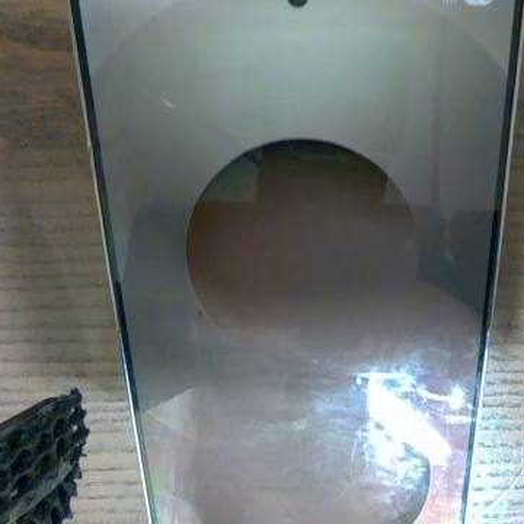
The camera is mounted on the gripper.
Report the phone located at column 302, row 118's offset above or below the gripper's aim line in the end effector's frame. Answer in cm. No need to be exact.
Up by 6 centimeters.
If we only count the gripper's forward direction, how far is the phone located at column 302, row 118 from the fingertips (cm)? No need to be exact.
About 2 centimeters.
